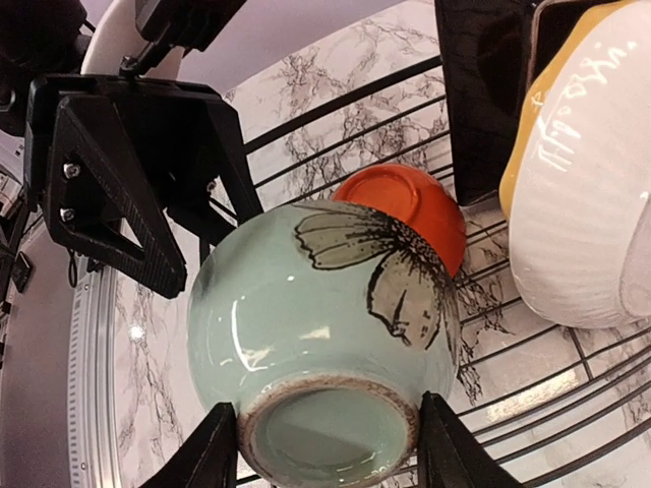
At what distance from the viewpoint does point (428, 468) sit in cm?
7.7

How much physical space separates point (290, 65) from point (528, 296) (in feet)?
1.60

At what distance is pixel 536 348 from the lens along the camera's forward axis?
0.681 ft

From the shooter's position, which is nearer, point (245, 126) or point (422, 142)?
point (422, 142)

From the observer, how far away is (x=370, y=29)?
470mm

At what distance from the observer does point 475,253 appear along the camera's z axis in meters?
0.26

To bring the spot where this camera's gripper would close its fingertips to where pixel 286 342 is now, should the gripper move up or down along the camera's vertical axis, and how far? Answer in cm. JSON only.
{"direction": "up", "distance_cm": 2.5}

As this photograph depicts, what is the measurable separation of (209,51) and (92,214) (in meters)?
0.52

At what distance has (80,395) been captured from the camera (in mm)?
380

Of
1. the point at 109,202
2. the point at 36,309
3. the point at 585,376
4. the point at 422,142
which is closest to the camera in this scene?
the point at 109,202

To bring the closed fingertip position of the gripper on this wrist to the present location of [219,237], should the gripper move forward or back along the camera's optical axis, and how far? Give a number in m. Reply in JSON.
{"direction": "forward", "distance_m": 0.062}

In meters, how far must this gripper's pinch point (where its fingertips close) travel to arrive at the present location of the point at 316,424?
0.007

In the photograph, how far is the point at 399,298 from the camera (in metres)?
0.10

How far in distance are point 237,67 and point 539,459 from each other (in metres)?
0.68

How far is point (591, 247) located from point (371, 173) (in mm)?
158

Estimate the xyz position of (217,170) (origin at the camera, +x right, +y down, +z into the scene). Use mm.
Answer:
(-44, -31, 148)

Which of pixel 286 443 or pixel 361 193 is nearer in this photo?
pixel 286 443

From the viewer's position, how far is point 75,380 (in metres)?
0.40

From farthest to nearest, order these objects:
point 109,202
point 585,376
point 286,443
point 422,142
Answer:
point 422,142 > point 585,376 > point 109,202 > point 286,443

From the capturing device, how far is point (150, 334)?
37.0cm

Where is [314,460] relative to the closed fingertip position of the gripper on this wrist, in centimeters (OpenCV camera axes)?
(-0.3, 1.4, -0.3)

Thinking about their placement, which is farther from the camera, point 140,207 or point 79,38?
point 79,38

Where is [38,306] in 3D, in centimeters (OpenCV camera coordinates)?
(-57.1, 13.3, 55.0)

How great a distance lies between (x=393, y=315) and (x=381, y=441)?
0.123 feet

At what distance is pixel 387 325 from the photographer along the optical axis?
9.3 cm

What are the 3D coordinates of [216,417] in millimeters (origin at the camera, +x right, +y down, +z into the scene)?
(-26, 46, 81)

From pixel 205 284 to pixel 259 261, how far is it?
0.02 metres
